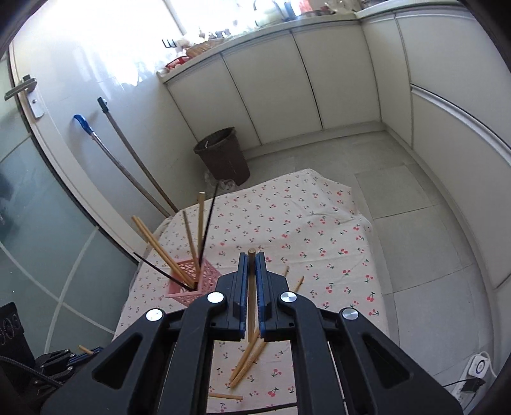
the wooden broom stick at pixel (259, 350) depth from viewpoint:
10 inches
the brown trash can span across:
8 inches
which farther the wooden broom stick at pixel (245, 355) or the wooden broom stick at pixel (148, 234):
The wooden broom stick at pixel (148, 234)
